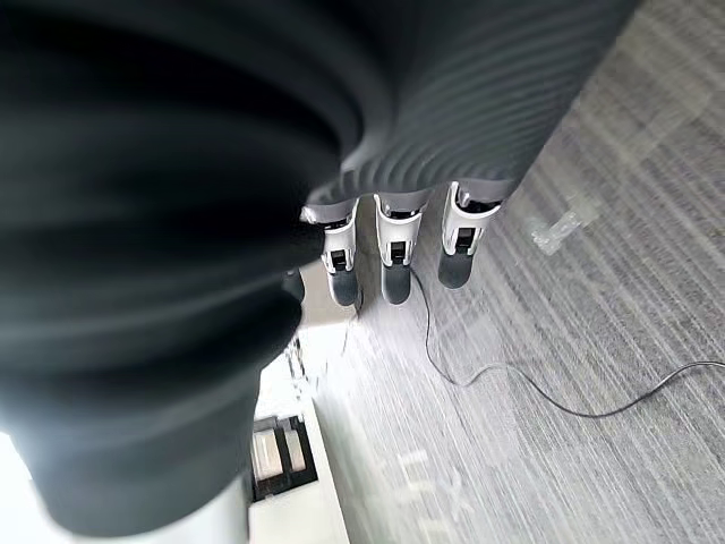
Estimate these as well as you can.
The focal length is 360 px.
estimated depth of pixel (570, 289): 0.729 metres
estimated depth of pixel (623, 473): 0.667 metres
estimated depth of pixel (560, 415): 0.765 metres
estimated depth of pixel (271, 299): 0.076 metres
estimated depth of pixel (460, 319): 0.993 metres
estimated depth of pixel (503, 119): 0.085 metres
